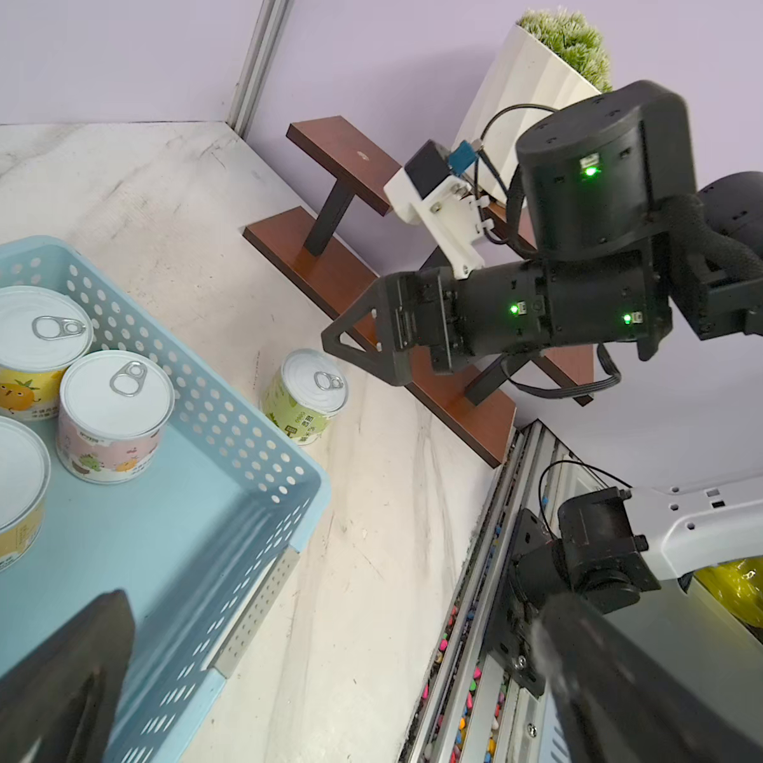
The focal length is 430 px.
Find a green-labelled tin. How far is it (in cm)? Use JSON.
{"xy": [308, 390], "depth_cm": 41.9}
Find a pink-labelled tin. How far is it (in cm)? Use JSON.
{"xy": [117, 393], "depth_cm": 31.6}
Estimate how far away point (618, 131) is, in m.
0.199
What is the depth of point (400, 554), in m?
0.437
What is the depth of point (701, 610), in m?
0.646
